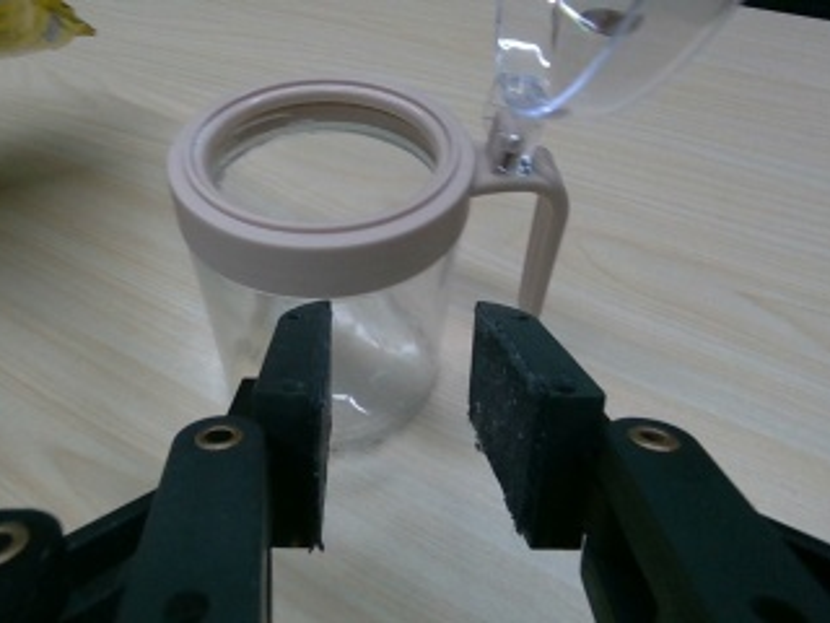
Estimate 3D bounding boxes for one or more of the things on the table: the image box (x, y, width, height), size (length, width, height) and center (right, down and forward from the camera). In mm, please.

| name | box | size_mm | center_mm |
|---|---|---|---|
| clear plastic jar | [169, 80, 399, 369] | [184, 101, 94] | [-28, -53, 214] |

